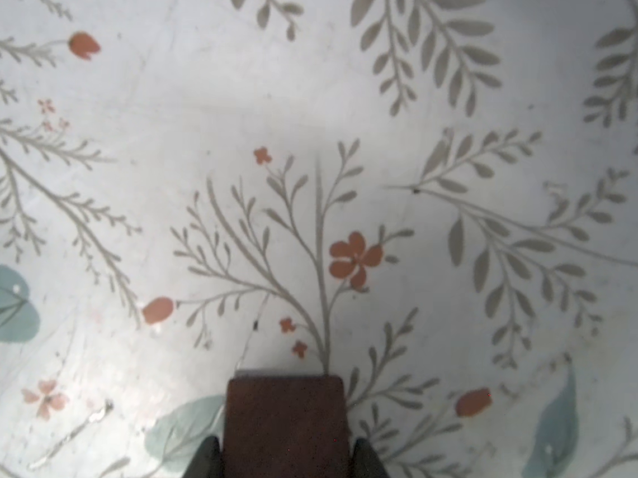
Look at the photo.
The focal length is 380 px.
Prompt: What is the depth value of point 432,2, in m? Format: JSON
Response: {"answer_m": 0.090}

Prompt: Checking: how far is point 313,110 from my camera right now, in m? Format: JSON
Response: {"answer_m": 0.091}

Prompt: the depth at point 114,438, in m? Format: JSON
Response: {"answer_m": 0.095}

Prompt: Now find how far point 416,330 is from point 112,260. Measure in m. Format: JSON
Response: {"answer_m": 0.079}

